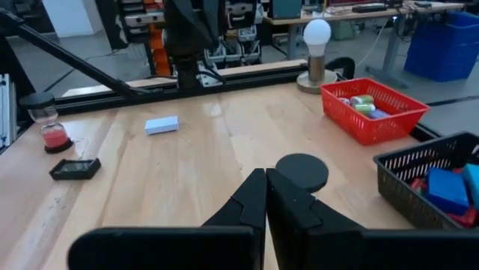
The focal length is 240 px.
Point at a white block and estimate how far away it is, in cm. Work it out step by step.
Pixel: (160, 124)
Edge pixels: (145, 127), (178, 122)
Size in pixels = √((178 − 145)² + (127 − 122)²) = 33 px
Real size ≈ 6.2 cm
Distance from the camera = focal length × real size ÷ size in pixels = 240 × 6.2 ÷ 33 = 45.1 cm
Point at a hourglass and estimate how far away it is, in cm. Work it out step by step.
Pixel: (37, 102)
Edge pixels: (33, 94), (62, 151)
Size in pixels = √((62 − 33)² + (151 − 94)²) = 64 px
Real size ≈ 10.6 cm
Distance from the camera = focal length × real size ÷ size in pixels = 240 × 10.6 ÷ 64 = 39.8 cm
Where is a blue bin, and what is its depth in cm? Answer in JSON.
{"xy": [443, 52], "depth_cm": 245.9}
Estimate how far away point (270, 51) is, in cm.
364.8
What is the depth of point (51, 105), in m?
0.401
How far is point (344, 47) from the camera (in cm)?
360.6
